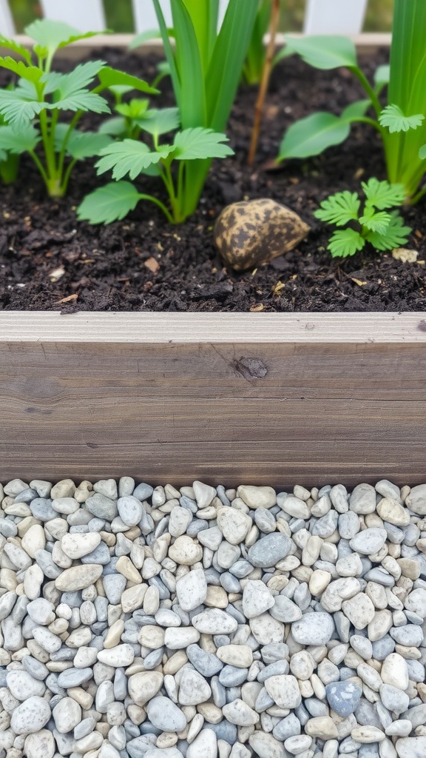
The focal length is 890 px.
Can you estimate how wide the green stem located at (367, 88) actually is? ~0.7 centimeters
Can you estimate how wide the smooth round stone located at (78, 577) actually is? ~2.0 centimeters
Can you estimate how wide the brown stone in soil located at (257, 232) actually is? ~5.6 centimeters
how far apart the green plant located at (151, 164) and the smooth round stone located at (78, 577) ~37.5 centimeters
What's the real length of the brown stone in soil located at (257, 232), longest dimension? ~8.1 centimeters
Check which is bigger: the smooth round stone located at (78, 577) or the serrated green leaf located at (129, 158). the serrated green leaf
